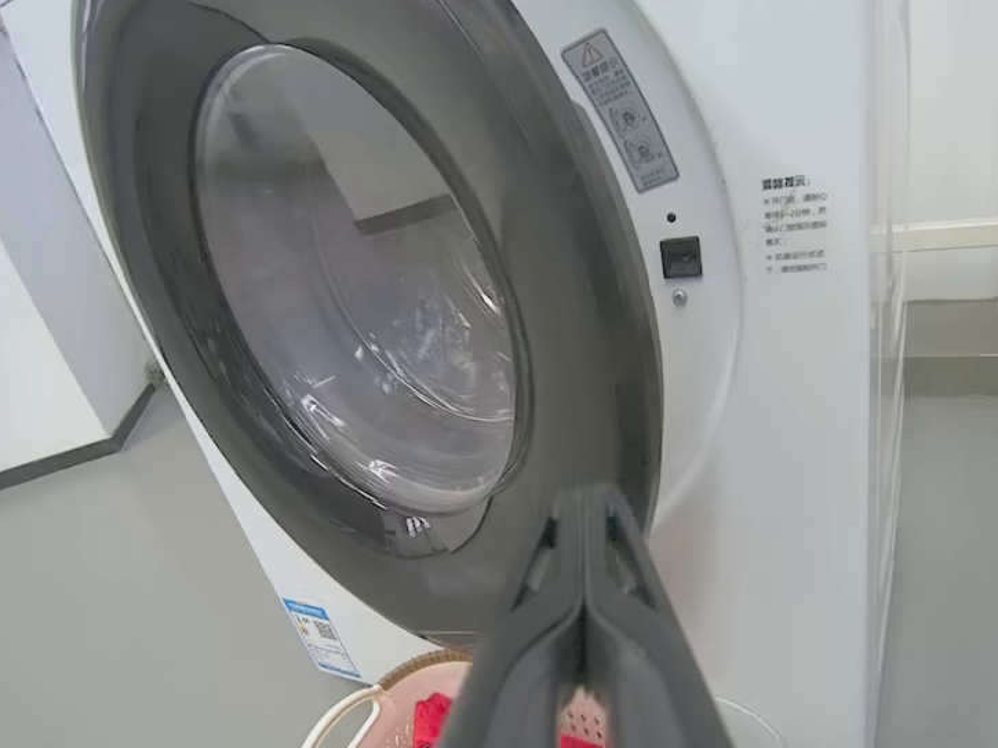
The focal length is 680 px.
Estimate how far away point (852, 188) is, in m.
0.310
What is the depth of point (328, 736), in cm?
53.4
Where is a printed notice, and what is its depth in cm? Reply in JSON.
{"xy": [797, 204], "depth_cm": 32.3}
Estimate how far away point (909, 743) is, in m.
0.579
